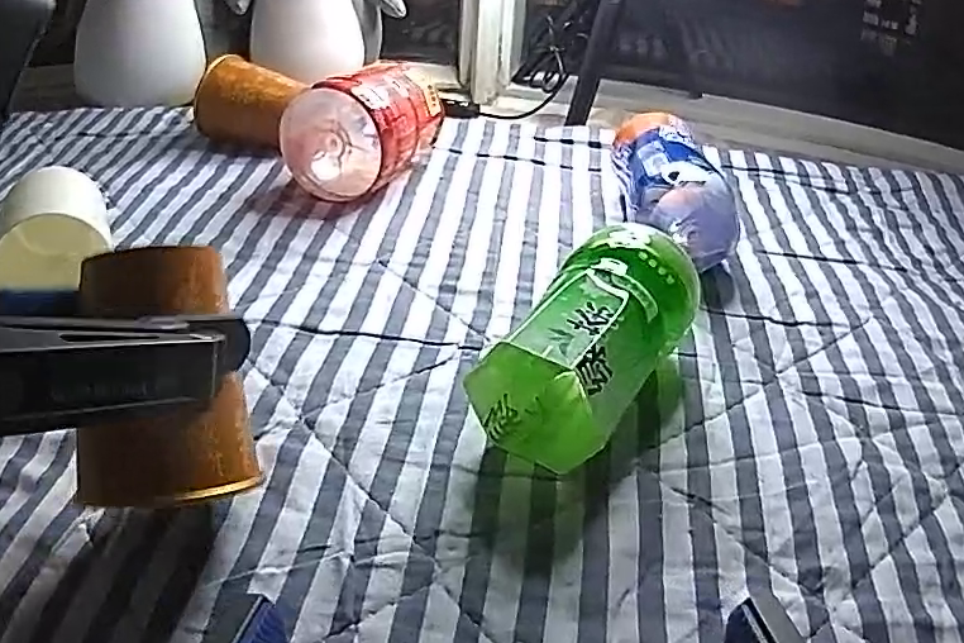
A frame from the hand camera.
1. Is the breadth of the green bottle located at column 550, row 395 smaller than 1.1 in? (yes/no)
no
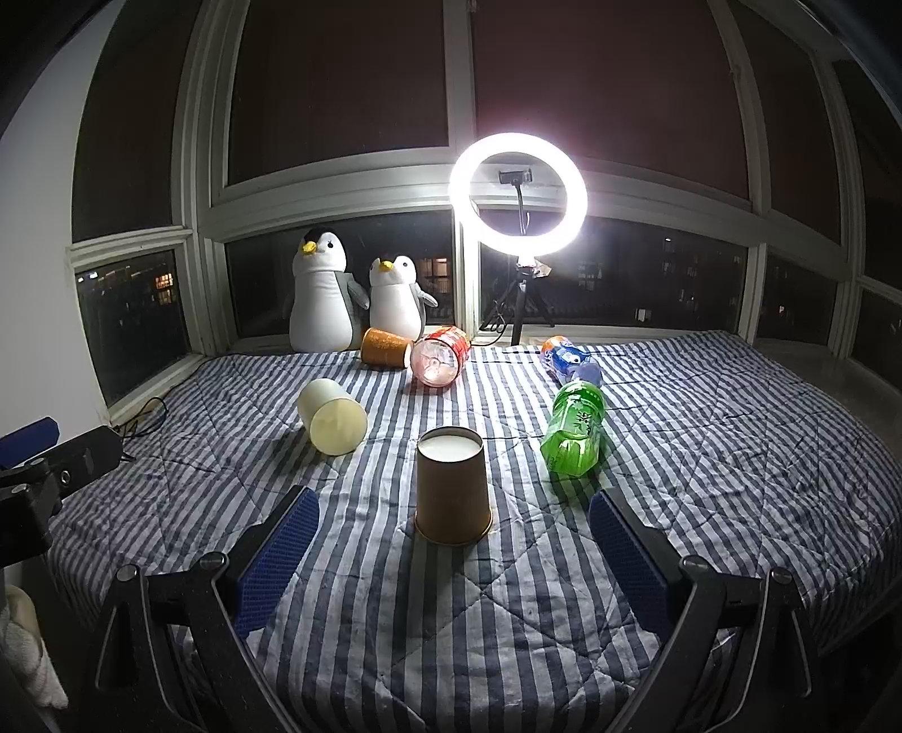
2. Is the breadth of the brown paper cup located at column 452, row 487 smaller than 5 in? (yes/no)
yes
